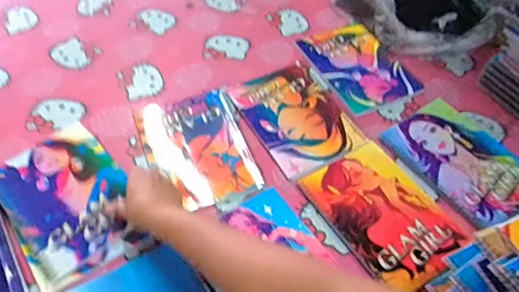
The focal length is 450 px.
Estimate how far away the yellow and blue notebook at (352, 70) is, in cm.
79.4
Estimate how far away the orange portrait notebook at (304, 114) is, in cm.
71.3
